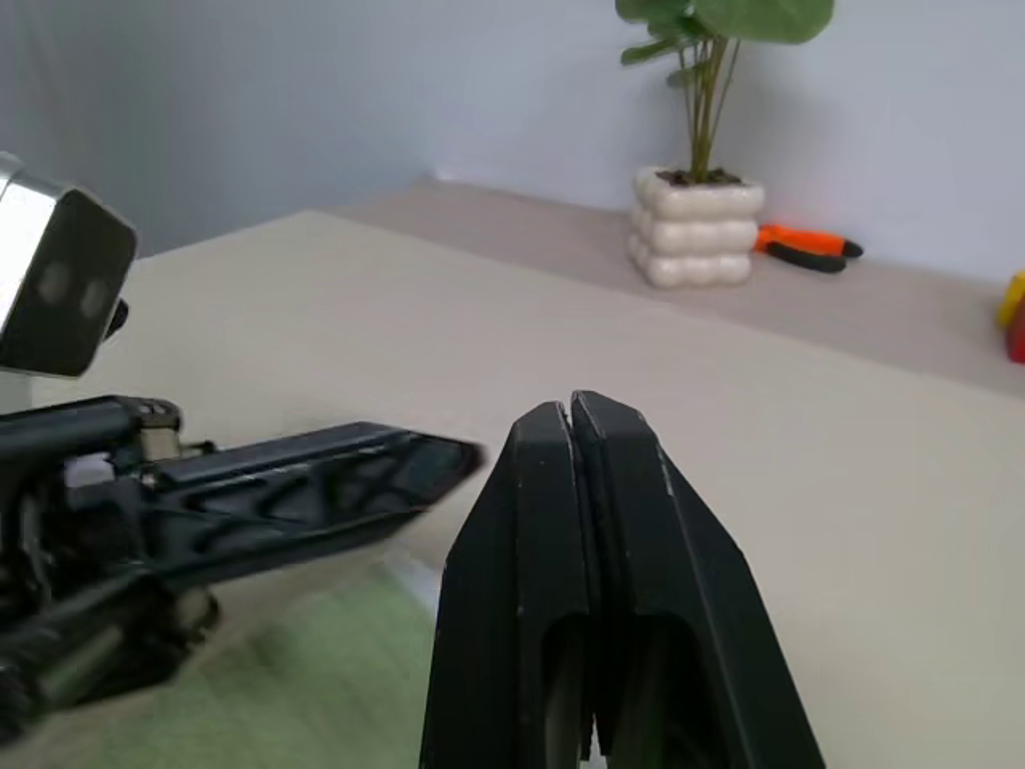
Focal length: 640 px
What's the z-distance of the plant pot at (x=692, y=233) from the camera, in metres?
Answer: About 0.485 m.
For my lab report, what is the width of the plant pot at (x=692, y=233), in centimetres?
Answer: About 9.9 cm.
